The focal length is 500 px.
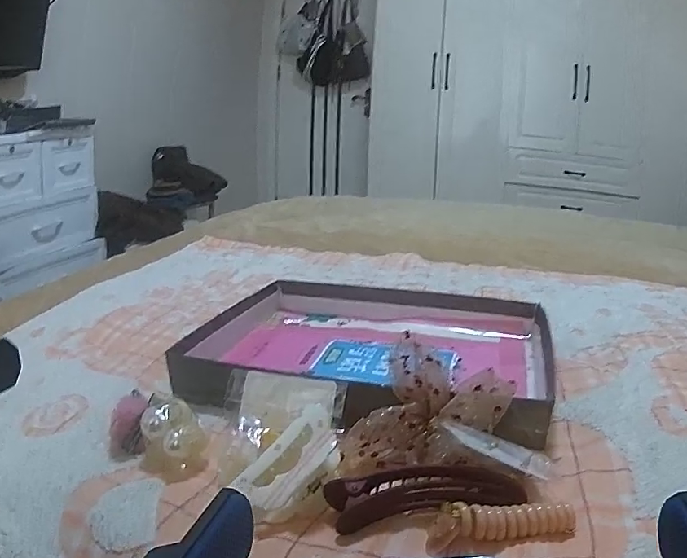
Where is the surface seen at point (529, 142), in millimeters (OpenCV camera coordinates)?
(1012, -808, 2643)

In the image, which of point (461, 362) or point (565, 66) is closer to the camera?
point (461, 362)

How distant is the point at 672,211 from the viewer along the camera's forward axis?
8.044 ft

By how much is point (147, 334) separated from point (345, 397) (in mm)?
304

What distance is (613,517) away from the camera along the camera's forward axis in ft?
0.739

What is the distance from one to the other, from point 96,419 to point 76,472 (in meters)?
0.071

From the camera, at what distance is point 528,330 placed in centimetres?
50.6

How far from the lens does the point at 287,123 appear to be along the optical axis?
358.5 cm

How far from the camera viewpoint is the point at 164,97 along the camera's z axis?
2.562 meters

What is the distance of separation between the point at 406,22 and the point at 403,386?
2.866 m

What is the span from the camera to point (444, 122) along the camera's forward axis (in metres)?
2.765

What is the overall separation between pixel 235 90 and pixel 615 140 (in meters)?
2.454

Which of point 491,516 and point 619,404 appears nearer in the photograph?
point 491,516

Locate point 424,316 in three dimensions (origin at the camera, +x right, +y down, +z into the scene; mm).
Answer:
(89, 41, 547)

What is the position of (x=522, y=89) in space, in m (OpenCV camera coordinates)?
(0.953, -1.115, 2.584)

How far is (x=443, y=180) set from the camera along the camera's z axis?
9.319 ft

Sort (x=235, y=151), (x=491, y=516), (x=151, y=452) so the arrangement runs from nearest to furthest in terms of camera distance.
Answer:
1. (x=491, y=516)
2. (x=151, y=452)
3. (x=235, y=151)

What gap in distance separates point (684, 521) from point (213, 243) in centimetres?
99.2

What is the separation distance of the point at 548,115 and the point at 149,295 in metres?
2.544

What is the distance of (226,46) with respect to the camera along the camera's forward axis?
3040mm

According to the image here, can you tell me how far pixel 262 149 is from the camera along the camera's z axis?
368.8 cm

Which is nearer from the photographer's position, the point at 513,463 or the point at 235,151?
the point at 513,463

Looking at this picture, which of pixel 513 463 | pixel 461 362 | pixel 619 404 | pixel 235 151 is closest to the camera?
pixel 513 463
